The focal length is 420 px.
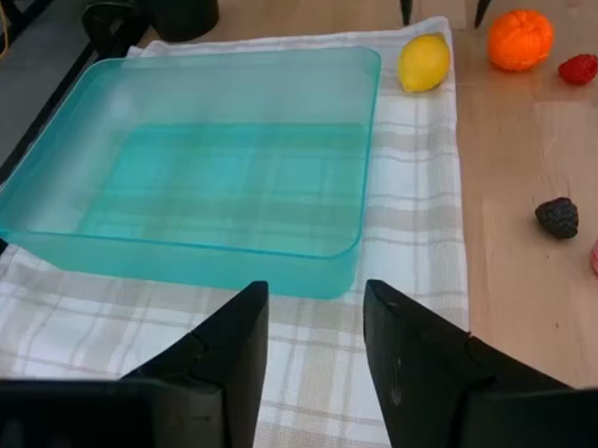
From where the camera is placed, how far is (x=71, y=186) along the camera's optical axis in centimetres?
35.6

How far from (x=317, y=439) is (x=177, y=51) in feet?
1.417

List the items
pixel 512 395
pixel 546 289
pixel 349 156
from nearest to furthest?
pixel 512 395 < pixel 546 289 < pixel 349 156

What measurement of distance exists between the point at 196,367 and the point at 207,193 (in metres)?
0.293

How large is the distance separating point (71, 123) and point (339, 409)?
12.11 inches

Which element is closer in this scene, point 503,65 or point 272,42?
point 503,65

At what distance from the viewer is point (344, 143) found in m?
0.355

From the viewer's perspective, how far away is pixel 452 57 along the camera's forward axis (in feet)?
1.289

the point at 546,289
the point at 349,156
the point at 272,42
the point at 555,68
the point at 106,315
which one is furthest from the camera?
the point at 272,42

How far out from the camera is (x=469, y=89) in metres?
0.379

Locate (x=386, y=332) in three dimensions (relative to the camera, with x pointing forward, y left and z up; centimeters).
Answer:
(8.6, -1.8, -2.2)

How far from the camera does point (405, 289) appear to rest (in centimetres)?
27.3

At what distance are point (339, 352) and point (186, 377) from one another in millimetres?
210

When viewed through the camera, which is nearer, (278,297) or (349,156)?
(278,297)

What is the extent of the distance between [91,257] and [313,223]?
0.156 m

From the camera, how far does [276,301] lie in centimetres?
28.3

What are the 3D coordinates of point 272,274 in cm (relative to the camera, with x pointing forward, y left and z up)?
(25.3, 1.6, -3.0)

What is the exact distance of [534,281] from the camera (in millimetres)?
268

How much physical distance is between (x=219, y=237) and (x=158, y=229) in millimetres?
54

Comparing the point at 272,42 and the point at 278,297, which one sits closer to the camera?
the point at 278,297

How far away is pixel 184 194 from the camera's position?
1.141 ft

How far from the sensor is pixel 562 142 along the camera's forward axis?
330 millimetres

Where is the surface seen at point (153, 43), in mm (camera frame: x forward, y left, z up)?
(494, 174, 215)
